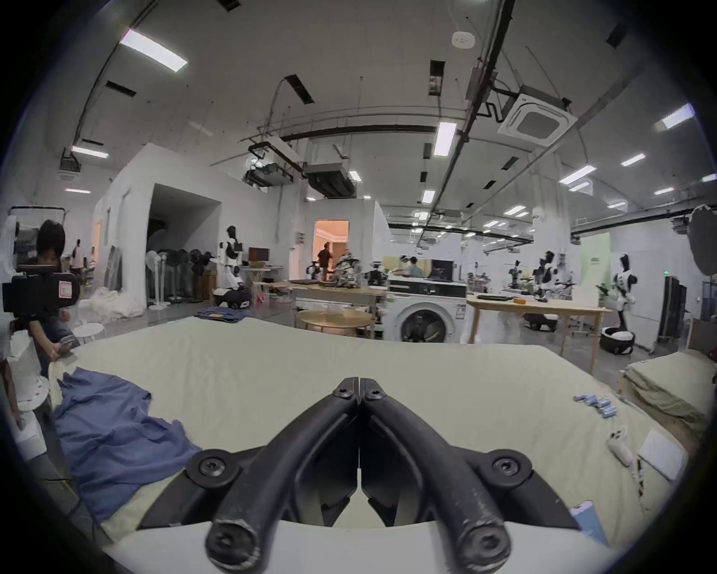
(1) Point (183,233) — depth, in meters? Digits only.
Solution: 4.50
(2) Point (359,163) or point (195,210): which one is farther away from the camera?
Solution: point (359,163)
(3) Depth-wise, which is further back, point (266,113) or point (487,162)?
Solution: point (487,162)
(4) Please tell me the depth of point (313,256) as seen from the camera. I need it in meters. Digits only.
Solution: 6.83
(5) Measure how far point (266,113) and point (487,162) are from each other. I need it in meters. Digits only.
Solution: 7.58
(6) Find the distance between point (390,148) and the camera. I need it in meters. Digits only.
Solution: 6.38
(7) In three-dimensional space, how far apart are point (359,163) and point (313,256), in meters? Digits only.
Solution: 4.26
(8) need distance point (390,148) to point (183,233)
I need it in meters. Digits only.
Solution: 7.15
